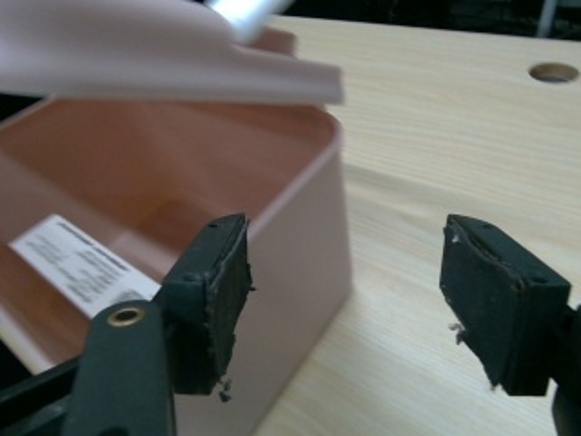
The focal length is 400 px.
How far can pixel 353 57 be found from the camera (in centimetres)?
53.1

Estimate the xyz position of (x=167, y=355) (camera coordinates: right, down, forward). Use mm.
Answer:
(-19, 21, 61)

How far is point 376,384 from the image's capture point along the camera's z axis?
0.740 ft

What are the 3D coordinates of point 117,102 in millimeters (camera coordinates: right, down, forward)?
(-132, -88, 308)

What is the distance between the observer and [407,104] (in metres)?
0.42

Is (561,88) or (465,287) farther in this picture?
(561,88)

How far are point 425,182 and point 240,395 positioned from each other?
0.23m

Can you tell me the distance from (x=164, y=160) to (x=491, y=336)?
31.2 cm

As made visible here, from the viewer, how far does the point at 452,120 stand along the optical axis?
1.279 ft

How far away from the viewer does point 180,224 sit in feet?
1.15

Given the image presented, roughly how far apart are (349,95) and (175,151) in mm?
229

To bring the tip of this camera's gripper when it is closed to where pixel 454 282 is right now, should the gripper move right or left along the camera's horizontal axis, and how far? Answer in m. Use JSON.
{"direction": "right", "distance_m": 0.024}

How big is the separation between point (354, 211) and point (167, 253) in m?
0.16

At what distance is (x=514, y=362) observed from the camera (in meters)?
0.07

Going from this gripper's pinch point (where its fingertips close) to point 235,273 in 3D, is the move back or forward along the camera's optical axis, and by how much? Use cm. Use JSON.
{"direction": "back", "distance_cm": 2.6}

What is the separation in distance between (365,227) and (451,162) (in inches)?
4.23

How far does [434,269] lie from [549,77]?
0.987 feet

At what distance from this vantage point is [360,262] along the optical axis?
28.9cm

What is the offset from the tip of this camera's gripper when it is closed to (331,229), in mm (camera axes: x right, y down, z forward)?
(7, 0, 94)

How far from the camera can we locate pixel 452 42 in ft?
1.68

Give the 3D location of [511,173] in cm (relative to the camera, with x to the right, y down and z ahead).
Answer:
(18.6, -3.8, 32.2)

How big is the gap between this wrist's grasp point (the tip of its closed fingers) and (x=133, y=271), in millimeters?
122

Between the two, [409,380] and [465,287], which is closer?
[465,287]

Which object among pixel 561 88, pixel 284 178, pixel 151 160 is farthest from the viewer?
pixel 561 88

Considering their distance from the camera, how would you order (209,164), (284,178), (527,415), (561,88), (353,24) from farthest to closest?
(353,24) > (561,88) > (209,164) > (284,178) > (527,415)

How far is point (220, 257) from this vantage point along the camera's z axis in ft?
0.27

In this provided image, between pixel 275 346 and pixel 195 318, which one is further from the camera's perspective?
pixel 275 346
